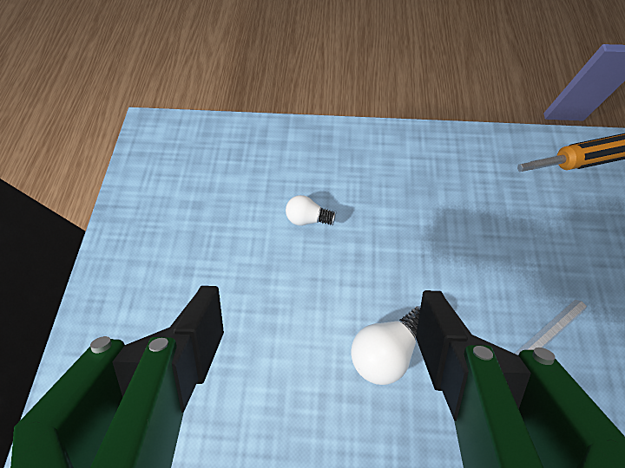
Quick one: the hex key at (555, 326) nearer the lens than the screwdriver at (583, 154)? yes
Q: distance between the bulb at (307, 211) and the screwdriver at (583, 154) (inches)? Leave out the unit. 9
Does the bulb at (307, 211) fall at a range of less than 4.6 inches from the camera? no
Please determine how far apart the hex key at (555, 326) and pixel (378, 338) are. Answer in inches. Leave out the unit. 5
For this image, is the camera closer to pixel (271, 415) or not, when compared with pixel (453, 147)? yes
